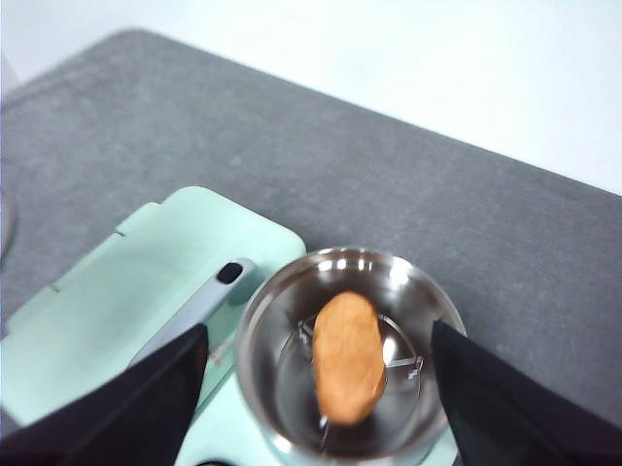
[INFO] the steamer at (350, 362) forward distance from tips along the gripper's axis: 0.130 m
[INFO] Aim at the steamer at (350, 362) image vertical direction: down
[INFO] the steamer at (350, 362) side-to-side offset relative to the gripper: right 0.020 m
